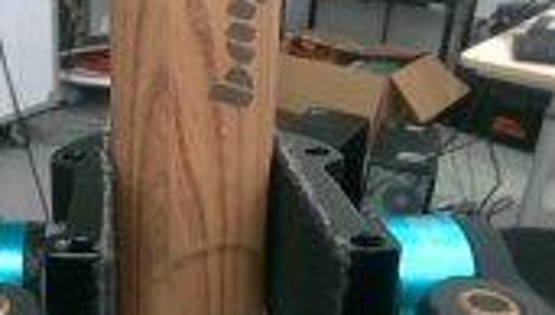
camera to the surface at (371, 105) distance pls
[metres] Answer: 2.43 m.
How far back from the lens is the whisk located at (193, 73) in metres? Answer: 0.09 m.
Estimate the real-world distance between the whisk located at (193, 73) and the surface at (468, 160). [metres] Answer: 2.65 m.
Give the depth of the surface at (400, 69) relative to the camera. [metres] Answer: 2.52 m.
